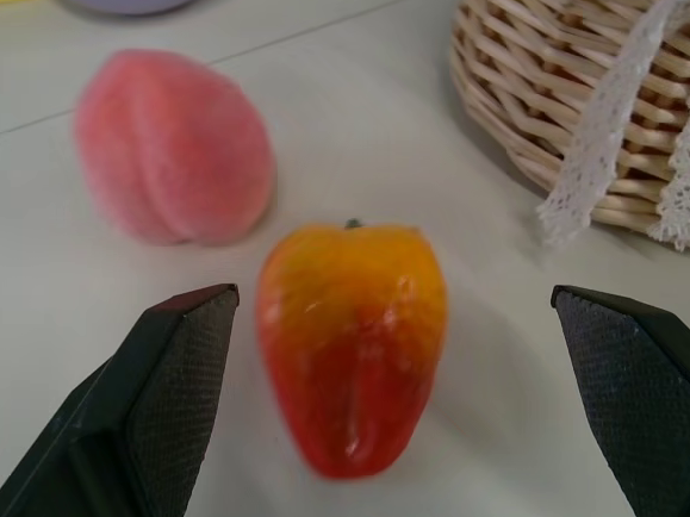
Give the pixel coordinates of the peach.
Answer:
(169, 148)

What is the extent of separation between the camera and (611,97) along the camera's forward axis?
0.139 m

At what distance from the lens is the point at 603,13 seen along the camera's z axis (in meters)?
0.141

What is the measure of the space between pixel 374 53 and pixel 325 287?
18.9 centimetres

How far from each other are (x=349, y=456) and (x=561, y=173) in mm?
123

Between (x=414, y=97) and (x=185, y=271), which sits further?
(x=414, y=97)

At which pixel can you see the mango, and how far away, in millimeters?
(352, 342), 113 millimeters

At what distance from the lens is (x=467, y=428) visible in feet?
0.437

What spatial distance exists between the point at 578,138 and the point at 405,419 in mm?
110

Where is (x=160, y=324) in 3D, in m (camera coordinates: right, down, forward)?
(-0.029, 0.011, 0.075)

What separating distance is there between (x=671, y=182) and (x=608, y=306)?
0.098m

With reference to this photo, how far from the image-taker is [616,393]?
0.255ft

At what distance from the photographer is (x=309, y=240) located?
130 millimetres

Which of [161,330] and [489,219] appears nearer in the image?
[161,330]

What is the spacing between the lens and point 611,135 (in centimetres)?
14.1

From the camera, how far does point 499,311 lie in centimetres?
16.1

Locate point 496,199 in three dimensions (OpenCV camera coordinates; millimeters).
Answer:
(63, -25, 196)

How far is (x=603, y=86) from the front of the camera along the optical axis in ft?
0.465

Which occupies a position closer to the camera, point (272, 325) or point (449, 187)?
point (272, 325)
